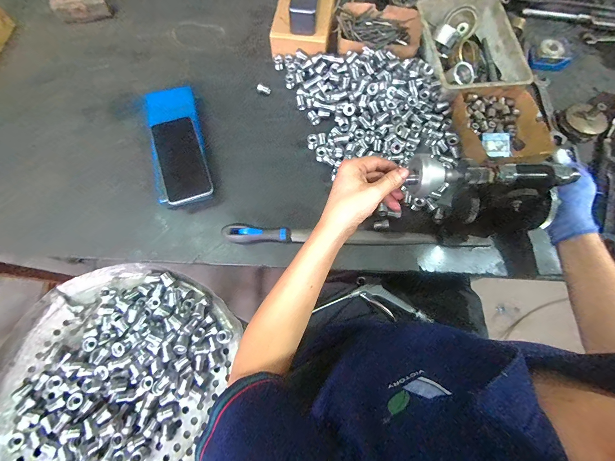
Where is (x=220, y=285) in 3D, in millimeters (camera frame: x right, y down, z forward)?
(-303, 189, 971)

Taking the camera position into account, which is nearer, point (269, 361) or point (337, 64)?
point (269, 361)

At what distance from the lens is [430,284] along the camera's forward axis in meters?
0.597

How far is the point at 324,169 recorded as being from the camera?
53.1 cm

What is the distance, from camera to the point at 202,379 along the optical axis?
0.449 m

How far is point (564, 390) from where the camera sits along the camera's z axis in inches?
7.29

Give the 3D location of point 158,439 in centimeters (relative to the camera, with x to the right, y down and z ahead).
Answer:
(-22.5, 31.5, 42.2)

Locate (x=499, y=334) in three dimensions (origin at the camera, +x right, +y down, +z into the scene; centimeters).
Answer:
(68.2, 37.1, 99.5)

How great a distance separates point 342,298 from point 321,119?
367mm

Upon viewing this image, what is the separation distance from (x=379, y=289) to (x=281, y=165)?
32.4cm

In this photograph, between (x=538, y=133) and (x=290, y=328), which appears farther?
(x=538, y=133)

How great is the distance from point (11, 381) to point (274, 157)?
1.834 feet

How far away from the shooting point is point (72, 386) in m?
0.432

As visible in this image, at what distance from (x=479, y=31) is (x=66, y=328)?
1.021m

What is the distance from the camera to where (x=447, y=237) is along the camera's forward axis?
486mm

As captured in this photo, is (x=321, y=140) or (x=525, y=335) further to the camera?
(x=525, y=335)

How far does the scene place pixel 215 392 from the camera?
1.482ft

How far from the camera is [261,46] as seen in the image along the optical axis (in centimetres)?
63.8

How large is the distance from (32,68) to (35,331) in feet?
1.879

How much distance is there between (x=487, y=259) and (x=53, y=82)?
945 millimetres

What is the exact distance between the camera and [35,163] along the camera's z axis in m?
0.526

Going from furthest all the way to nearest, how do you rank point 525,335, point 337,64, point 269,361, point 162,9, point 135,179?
point 525,335, point 162,9, point 337,64, point 135,179, point 269,361

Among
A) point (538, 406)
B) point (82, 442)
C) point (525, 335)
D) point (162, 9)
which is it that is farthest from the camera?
point (525, 335)
